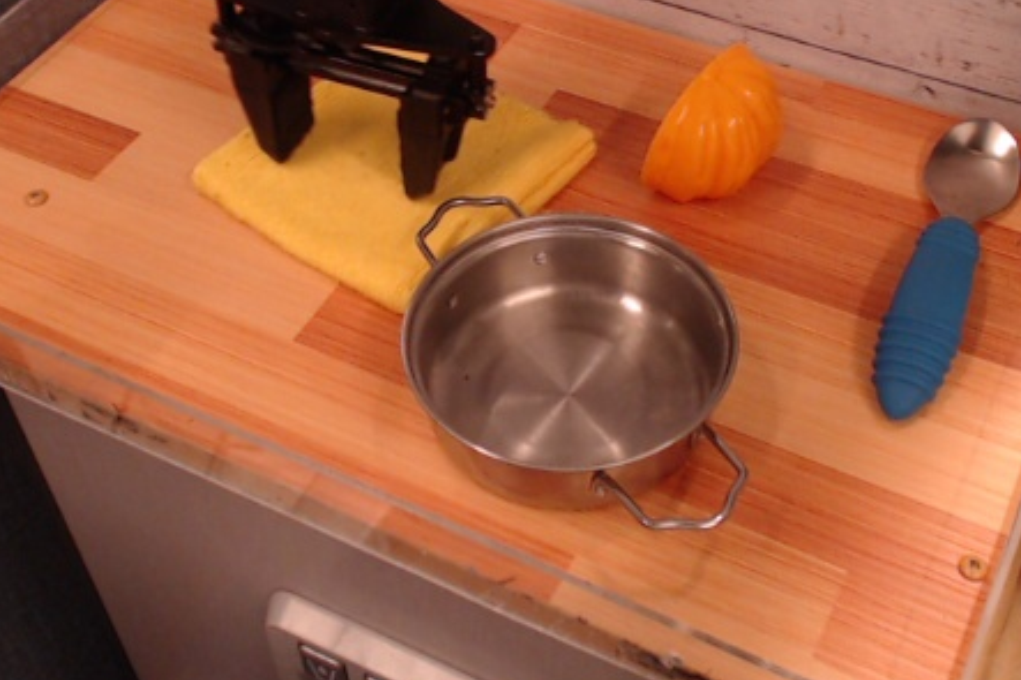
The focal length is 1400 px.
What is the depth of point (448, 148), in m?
0.498
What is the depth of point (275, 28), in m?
0.480
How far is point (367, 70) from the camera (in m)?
0.469
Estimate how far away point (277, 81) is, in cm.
48.6
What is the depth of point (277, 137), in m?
0.498
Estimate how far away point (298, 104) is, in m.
0.506
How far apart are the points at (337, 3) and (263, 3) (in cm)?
3.1
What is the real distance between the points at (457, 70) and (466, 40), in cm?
1.5
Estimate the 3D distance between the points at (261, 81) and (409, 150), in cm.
5.6
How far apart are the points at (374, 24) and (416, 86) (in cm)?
2.4
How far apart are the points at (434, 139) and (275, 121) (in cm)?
6.6
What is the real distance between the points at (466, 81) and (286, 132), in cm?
8.2
